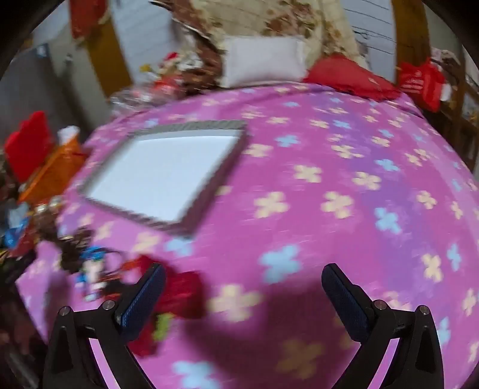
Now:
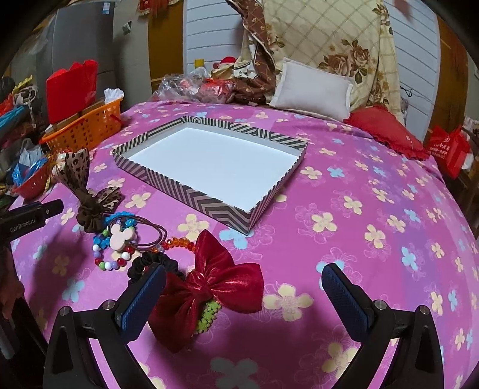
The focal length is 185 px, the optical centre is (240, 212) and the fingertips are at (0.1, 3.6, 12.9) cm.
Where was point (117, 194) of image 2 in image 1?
[87, 231]
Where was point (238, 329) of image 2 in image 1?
[192, 334]
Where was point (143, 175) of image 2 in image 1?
[105, 206]
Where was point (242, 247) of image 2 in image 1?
[184, 255]
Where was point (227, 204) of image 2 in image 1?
[157, 220]
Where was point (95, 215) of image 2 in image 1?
[72, 258]
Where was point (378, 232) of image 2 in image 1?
[343, 198]
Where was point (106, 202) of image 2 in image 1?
[81, 241]
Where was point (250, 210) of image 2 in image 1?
[179, 219]
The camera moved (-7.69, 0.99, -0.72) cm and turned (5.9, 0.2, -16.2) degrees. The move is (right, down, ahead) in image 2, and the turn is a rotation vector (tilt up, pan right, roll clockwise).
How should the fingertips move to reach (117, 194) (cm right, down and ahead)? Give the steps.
Same point in image 1: (87, 231)
Lens distortion: too large to triangulate
Depth ≈ 24.9 cm
Right of the camera ≈ -20.0 cm
Down from the camera ≈ -3.0 cm
Offset = (right, down, depth) - fingertips = (-20.0, -3.0, 24.9) - (0.1, 3.6, 12.9) = (-20.1, -6.6, 12.0) cm
Is that point where the fingertips would close? no
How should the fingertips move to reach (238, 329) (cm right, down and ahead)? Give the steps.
Same point in image 1: (192, 334)
Lens distortion: too large to triangulate
Depth ≈ 13.7 cm
Right of the camera ≈ -0.2 cm
Down from the camera ≈ 10.0 cm
Offset = (right, down, depth) - fingertips = (-0.2, 10.0, 13.7) - (0.1, 3.6, 12.9) = (-0.3, 6.4, 0.8) cm
Is that point where the fingertips would close? no
